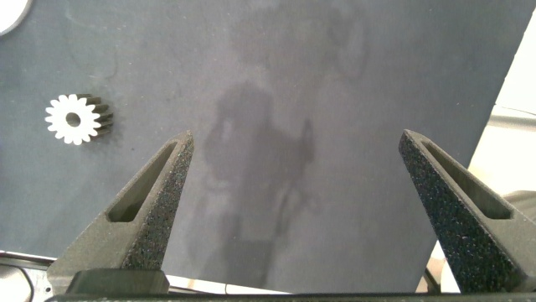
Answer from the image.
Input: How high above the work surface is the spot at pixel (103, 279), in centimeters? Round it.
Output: 27 cm.
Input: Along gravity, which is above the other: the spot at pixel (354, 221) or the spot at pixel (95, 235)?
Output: The spot at pixel (95, 235).
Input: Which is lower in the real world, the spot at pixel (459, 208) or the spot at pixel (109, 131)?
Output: The spot at pixel (109, 131).
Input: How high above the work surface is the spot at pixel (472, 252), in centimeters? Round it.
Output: 26 cm.
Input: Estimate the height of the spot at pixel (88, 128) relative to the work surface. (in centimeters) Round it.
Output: 3 cm.
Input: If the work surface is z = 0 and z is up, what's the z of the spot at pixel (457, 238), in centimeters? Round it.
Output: 25 cm.
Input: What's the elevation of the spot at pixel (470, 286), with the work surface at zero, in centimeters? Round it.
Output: 26 cm.
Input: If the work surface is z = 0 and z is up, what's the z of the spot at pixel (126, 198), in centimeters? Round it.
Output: 24 cm.
